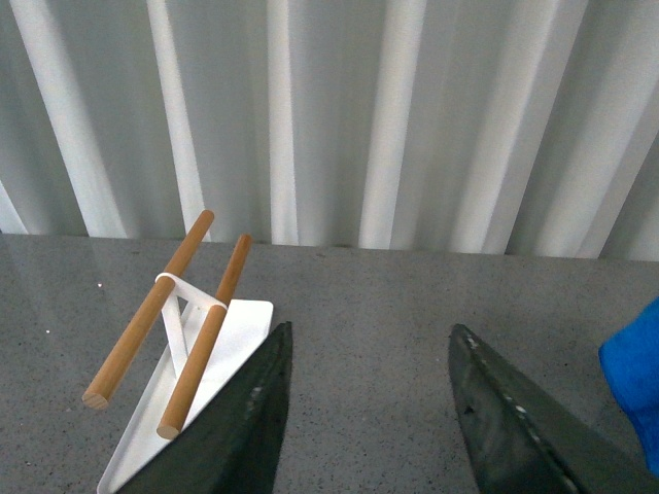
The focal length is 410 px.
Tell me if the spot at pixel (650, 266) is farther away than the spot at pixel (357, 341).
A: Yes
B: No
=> A
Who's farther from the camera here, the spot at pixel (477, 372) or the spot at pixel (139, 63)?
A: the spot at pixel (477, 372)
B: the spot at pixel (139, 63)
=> B
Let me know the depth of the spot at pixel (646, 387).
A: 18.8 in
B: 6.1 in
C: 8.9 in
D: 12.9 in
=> D
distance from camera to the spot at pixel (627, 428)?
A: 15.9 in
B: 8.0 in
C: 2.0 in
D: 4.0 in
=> A
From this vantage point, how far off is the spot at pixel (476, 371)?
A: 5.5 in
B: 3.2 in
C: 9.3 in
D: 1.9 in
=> B
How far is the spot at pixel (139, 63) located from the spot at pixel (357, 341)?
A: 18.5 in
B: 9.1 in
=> A
